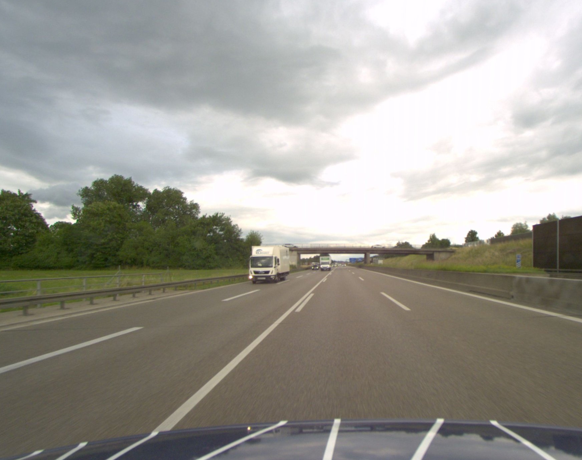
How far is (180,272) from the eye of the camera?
65212 mm

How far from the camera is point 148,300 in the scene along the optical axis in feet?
54.2

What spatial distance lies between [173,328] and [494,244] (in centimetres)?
7739

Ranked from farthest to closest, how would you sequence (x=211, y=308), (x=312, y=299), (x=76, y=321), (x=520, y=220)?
(x=520, y=220)
(x=312, y=299)
(x=211, y=308)
(x=76, y=321)

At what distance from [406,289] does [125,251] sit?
73.6 meters

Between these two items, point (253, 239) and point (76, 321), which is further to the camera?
point (253, 239)

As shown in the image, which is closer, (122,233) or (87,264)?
(87,264)

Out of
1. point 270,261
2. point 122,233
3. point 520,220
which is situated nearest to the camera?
point 270,261

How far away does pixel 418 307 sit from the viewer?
400 inches

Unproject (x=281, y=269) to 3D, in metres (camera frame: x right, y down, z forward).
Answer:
(-0.71, 3.72, 28.30)

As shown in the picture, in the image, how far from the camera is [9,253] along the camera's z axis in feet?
261

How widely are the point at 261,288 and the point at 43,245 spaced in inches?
2945

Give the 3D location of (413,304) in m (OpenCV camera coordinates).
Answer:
(4.89, 2.92, 11.21)

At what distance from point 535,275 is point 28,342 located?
19.6 meters

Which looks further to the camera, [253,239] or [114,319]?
[253,239]

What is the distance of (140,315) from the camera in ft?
38.3

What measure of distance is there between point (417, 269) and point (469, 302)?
48.8 feet

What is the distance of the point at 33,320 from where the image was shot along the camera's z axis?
11.1 m

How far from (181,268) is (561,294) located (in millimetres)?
74828

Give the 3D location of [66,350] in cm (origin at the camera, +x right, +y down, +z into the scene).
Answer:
(-472, 263, 708)

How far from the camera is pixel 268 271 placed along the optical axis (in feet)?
87.3

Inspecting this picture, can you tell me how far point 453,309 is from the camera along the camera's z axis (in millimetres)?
9470

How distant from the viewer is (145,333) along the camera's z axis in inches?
328
